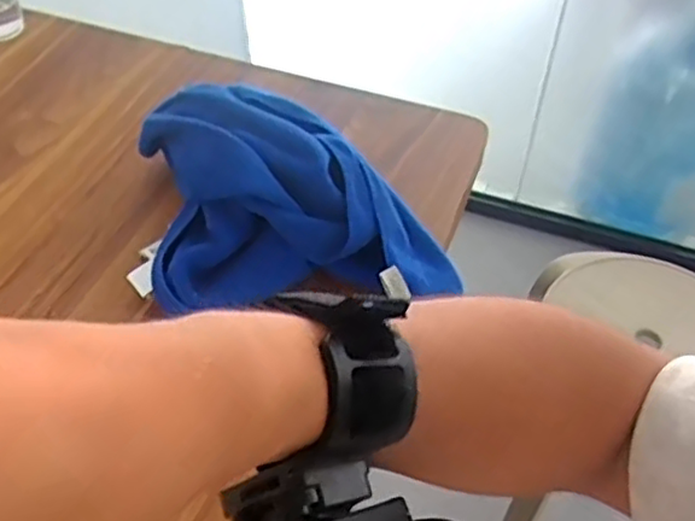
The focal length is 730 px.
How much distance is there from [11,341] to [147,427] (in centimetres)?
3.3

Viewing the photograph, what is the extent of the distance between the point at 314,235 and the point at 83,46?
407 mm

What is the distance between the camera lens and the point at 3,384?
0.135 meters

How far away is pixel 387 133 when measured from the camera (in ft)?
2.181

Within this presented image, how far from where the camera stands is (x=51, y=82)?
2.340ft

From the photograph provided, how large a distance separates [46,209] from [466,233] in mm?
1202

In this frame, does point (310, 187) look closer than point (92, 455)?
No

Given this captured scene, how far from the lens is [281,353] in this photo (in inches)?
7.45

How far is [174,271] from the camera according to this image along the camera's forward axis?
50.0cm

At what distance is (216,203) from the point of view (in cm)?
52.5

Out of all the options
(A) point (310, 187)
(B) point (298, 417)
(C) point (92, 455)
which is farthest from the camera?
(A) point (310, 187)

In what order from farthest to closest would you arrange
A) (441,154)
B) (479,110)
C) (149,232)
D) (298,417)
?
(479,110)
(441,154)
(149,232)
(298,417)

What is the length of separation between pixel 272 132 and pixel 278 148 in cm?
1.3

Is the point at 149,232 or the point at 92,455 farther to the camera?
the point at 149,232

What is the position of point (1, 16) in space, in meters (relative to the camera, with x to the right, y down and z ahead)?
(-0.362, -0.256, 0.764)

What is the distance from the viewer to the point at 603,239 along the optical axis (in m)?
1.535

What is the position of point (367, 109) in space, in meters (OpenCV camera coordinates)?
(0.018, -0.140, 0.675)

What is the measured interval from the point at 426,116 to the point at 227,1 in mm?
1037

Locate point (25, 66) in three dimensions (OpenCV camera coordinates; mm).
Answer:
(-320, -193, 726)

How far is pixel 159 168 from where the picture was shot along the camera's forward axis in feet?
1.969

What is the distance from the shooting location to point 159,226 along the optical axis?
1.838ft

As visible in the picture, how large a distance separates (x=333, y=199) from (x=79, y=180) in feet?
0.797
